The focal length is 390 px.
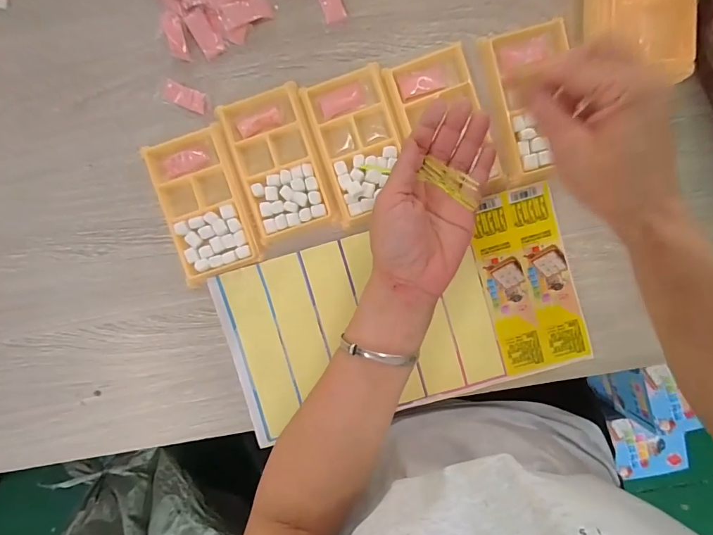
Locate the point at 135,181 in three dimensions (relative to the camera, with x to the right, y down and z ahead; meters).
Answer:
(-0.221, -0.085, 0.403)

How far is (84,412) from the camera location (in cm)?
39.6

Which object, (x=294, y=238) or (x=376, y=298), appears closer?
(x=376, y=298)

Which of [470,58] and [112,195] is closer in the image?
[470,58]

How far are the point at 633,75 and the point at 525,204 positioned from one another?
0.530ft

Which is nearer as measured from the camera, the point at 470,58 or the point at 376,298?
the point at 376,298

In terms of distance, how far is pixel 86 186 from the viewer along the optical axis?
1.343 ft

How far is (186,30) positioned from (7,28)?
0.608ft

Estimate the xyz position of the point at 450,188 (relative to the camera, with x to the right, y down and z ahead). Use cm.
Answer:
(7.4, -6.2, 30.8)

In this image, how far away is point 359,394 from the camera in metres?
0.286

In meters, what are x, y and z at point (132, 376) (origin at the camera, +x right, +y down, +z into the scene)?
(-0.221, 0.108, 0.395)

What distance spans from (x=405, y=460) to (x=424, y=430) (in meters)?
0.034

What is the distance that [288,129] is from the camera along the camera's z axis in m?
0.376

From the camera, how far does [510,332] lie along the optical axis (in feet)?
1.226

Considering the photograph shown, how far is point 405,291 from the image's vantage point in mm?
281

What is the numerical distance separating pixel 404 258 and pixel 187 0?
32.4 cm

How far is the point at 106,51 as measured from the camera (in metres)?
0.392

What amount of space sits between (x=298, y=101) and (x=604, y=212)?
27.4 cm

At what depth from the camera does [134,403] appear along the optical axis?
1.302 ft

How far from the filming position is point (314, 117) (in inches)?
14.73

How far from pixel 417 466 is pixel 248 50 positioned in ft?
1.354
